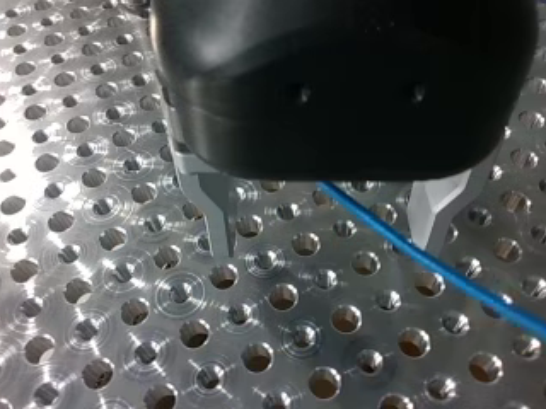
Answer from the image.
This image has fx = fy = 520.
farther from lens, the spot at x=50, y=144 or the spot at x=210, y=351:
the spot at x=50, y=144
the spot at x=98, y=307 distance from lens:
160 millimetres
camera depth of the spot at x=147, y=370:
148 millimetres
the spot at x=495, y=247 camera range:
166 millimetres
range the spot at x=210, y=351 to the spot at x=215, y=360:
3 millimetres
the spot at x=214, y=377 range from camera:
149 millimetres
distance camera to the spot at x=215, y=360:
149 millimetres
